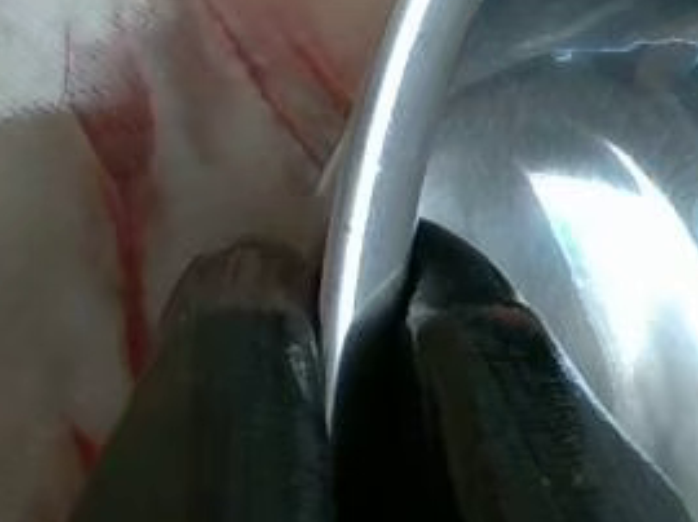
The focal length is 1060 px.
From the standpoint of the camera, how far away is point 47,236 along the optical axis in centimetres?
12.6

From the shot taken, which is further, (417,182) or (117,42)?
(117,42)

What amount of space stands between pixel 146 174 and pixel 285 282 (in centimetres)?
6.9

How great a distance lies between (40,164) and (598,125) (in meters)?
0.093

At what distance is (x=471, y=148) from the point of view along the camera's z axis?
16.0 centimetres

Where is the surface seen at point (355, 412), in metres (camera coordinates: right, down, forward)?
(0.000, 0.011, 0.076)

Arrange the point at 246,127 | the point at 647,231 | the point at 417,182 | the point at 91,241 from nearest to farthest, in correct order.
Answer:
the point at 417,182 → the point at 91,241 → the point at 246,127 → the point at 647,231

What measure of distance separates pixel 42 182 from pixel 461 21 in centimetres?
6.2

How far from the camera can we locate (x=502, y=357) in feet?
0.235

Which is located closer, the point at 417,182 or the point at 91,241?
the point at 417,182

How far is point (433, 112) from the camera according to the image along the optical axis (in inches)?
3.42

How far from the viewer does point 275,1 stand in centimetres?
17.2

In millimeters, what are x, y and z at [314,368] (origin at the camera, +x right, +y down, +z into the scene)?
(-2, 7, 70)

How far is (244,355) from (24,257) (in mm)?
63

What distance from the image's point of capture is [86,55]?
0.137 m

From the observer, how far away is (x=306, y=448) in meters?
0.063

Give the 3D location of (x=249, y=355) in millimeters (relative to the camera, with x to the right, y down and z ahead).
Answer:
(-7, 6, 68)

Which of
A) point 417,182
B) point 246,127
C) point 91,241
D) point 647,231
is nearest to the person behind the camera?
point 417,182

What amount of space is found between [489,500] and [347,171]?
0.028 metres

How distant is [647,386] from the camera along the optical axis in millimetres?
188

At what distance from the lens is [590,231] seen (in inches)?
7.01
